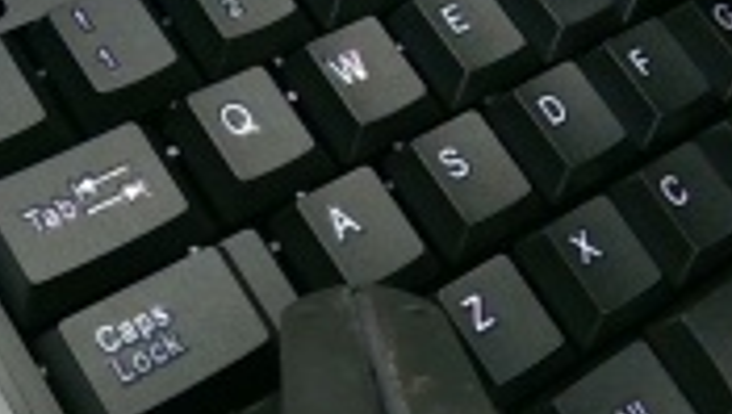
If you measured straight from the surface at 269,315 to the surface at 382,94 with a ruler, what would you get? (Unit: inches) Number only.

1.4

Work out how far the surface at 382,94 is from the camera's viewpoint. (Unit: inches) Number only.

5.0

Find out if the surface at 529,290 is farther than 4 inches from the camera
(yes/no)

yes

